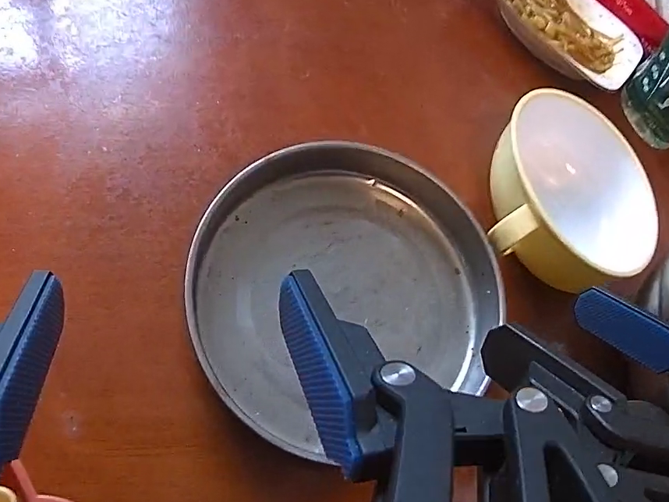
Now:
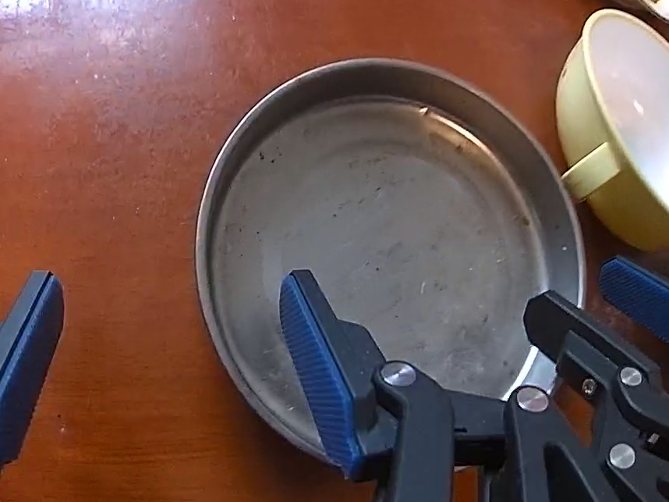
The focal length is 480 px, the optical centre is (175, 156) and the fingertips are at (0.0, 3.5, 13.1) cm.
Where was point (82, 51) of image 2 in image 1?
[92, 126]
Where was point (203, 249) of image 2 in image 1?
[191, 289]
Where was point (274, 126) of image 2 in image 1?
[248, 193]
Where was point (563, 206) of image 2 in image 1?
[487, 258]
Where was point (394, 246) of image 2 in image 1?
[342, 290]
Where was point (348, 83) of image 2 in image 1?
[310, 160]
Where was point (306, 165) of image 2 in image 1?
[273, 226]
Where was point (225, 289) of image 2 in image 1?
[207, 322]
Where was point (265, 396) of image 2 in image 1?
[239, 407]
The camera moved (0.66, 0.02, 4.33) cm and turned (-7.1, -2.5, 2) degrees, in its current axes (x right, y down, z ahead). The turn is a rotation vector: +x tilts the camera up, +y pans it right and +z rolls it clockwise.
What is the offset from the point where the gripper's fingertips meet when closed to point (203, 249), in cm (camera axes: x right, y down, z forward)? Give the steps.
Match in image 1: (191, 289)
Lens distortion: too large to triangulate
Estimated depth ≈ 13.1 cm
Right of the camera = (x - centre x) · depth / focal length = (203 - 175) · 13.1 / 480 = 0.8 cm
Down from the camera = (y - centre y) · depth / focal length = (249 - 156) · 13.1 / 480 = 2.5 cm
Offset = (right, down, depth) - fingertips = (0.8, 2.5, 13.1) - (0.0, 3.5, 13.1) = (0.8, -1.0, 0.0) cm
Would the fingertips close on that exact spot? yes
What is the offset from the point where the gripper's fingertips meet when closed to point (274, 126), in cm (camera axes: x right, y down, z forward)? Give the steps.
Match in image 1: (248, 193)
Lens distortion: small
Without the rotation = (248, 193) rotated by (7.1, 2.5, -2) degrees = (270, 131)
Disparity in y = 131 - 126 = 5 px, too small to triangulate
Estimated depth ≈ 15.9 cm
Right of the camera = (x - centre x) · depth / focal length = (274 - 175) · 15.9 / 480 = 3.3 cm
Down from the camera = (y - centre y) · depth / focal length = (126 - 156) · 15.9 / 480 = -1.0 cm
Offset = (right, down, depth) - fingertips = (3.3, -1.0, 15.9) - (0.0, 3.5, 13.1) = (3.3, -4.5, 2.8) cm
Would the fingertips close on that exact spot? no
